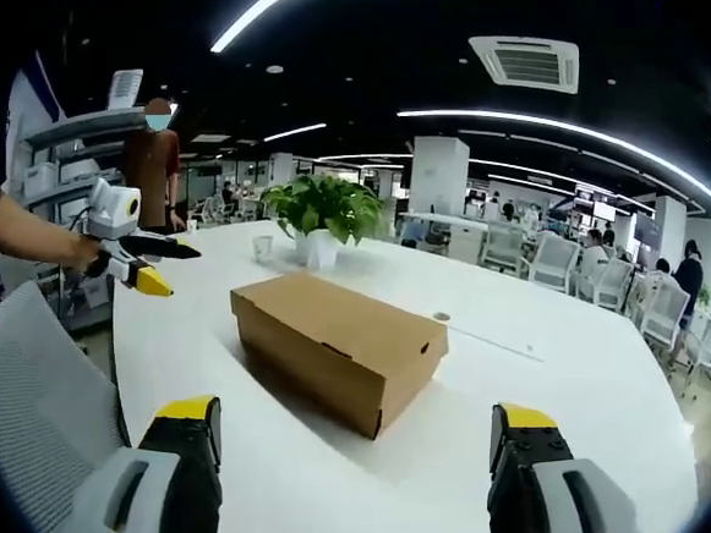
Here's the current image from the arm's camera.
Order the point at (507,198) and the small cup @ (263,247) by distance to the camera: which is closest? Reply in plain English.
Should be the small cup @ (263,247).

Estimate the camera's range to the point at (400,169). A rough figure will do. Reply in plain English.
Roughly 5.8 m.

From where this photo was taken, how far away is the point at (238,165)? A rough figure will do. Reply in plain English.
The depth is 5.8 m.

